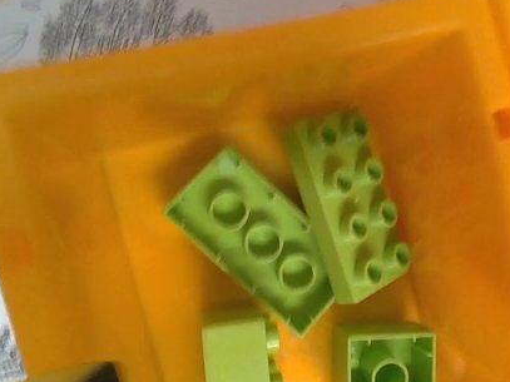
Q1. Splitting the image with a vertical line between the lime green brick at (238, 336) and the lime green lego at (350, 209), is the lime green brick at (238, 336) in the left or right part?
A1. left

Q2. If the lime green brick at (238, 336) should be pushed toward the lime green lego at (350, 209), do the fingers go on its left or right side in the camera image?
A2. left

